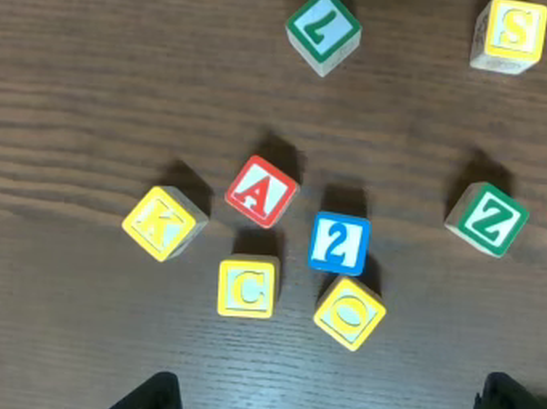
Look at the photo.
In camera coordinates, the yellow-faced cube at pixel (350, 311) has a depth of 27.9 centimeters.
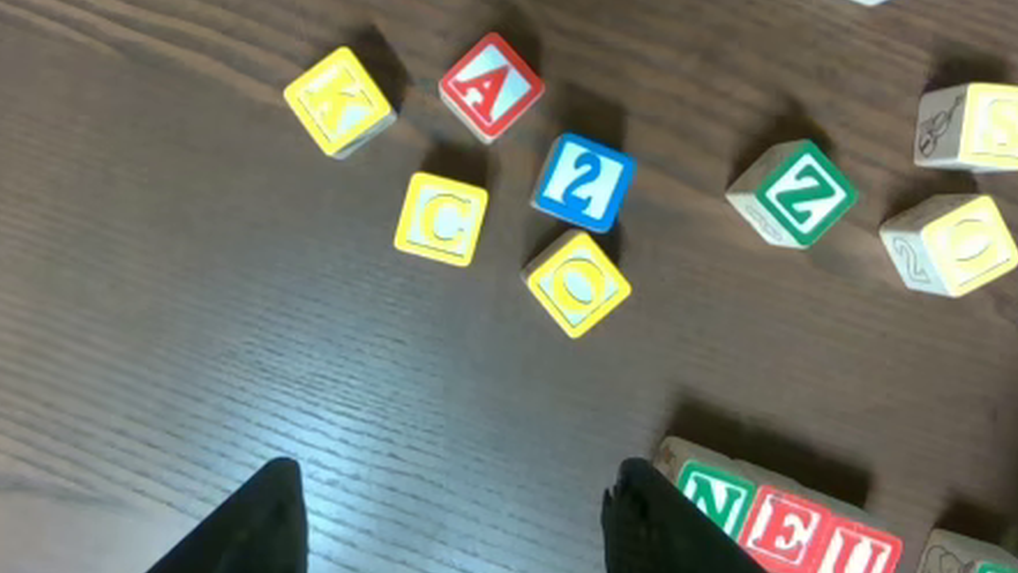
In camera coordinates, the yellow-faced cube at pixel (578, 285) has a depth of 28.0 centimeters.
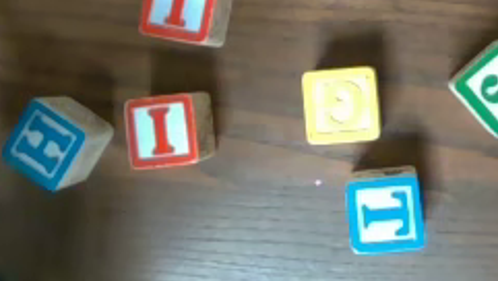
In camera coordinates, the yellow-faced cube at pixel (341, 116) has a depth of 27.9 centimeters.
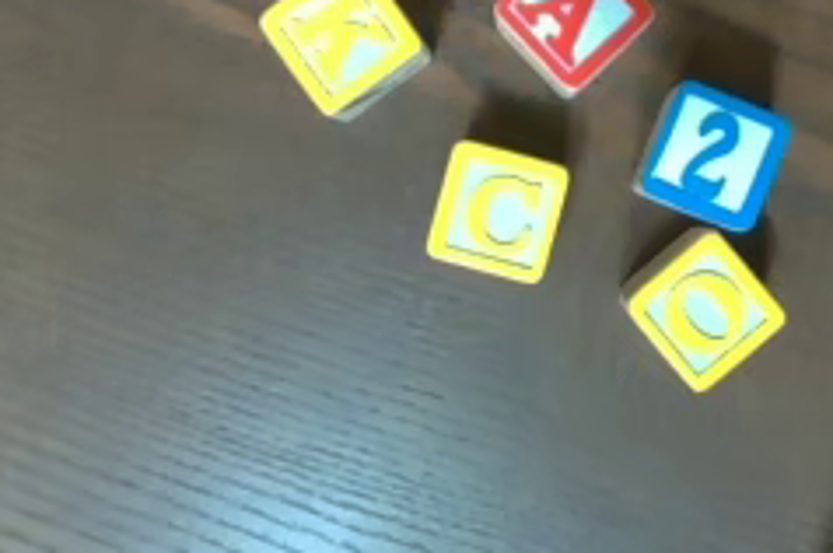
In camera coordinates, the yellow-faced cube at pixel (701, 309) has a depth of 28.1 centimeters.
